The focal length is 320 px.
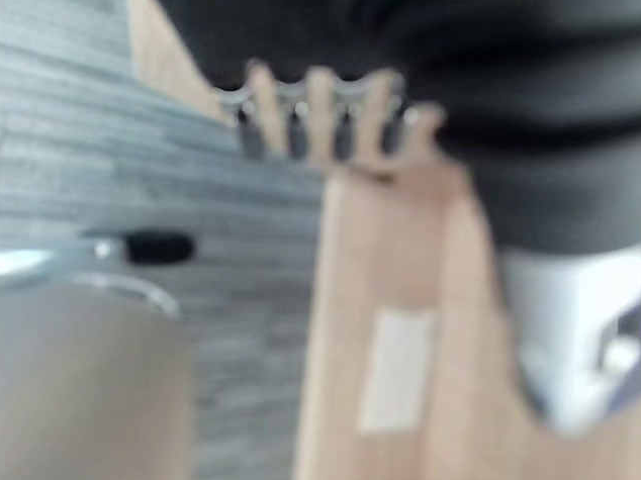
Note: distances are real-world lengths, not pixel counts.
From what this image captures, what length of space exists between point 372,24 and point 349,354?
21.30 inches

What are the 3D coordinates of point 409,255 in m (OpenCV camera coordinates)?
(0.169, 0.029, 0.589)

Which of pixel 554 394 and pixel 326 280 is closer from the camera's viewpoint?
pixel 554 394

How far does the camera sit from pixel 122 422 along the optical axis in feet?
0.40

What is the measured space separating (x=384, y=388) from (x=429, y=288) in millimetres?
207

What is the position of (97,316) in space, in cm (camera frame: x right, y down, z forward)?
(-11.1, 3.8, 15.7)

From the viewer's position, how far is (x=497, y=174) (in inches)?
3.37

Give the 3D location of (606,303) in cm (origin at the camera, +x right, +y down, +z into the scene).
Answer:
(8.3, 1.9, 8.9)

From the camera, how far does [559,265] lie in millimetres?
82

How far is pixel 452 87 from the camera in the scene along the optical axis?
2.80 inches

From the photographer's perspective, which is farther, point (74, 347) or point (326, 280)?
point (326, 280)

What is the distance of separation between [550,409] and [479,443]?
1.606 ft

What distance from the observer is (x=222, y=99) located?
115mm

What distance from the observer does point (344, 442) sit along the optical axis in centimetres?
53.9

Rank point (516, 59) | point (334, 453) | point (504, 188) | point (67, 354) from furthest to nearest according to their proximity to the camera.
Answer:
point (334, 453) > point (67, 354) > point (504, 188) > point (516, 59)

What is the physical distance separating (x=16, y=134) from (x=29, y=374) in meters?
0.49

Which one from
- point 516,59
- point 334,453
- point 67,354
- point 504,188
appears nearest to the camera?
point 516,59

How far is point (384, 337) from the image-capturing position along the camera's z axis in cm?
56.6

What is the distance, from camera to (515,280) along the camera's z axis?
9.2 cm

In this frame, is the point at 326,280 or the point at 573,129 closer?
the point at 573,129

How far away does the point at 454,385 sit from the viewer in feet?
1.85

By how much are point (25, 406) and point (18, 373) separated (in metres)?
0.02

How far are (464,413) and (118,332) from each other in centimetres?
60.1
